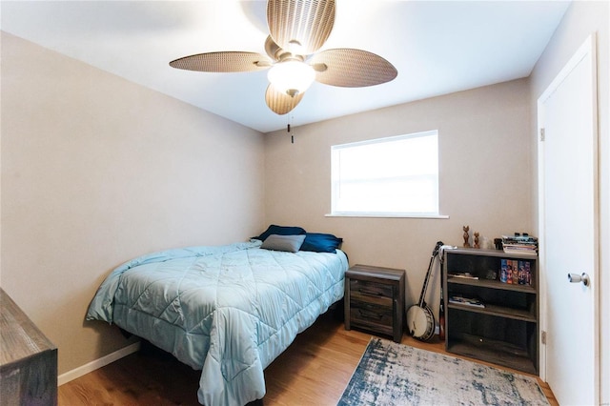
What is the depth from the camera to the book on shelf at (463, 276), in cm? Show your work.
Edges: (448, 274), (478, 278)
Real span parallel to the image plane: about 27.4 cm
Span in pixels = sqrt((478 - 448)^2 + (278 - 274)^2) = 30 px
Focal length: about 250 px
Depth = focal length * real span / span in pixels = 250 * 27.4 / 30 = 228.3 cm
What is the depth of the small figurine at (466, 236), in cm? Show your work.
Edges: (466, 225), (466, 247)
Real span parallel to the image plane: about 20.4 cm
Span in pixels = 247 - 225 = 22 px
Depth = focal length * real span / span in pixels = 250 * 20.4 / 22 = 231.8 cm
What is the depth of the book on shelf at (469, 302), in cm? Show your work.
Edges: (448, 299), (484, 305)
Real span parallel to the image plane: about 32.0 cm
Span in pixels = sqrt((484 - 448)^2 + (305 - 299)^2) = 36 px
Depth = focal length * real span / span in pixels = 250 * 32.0 / 36 = 222.2 cm
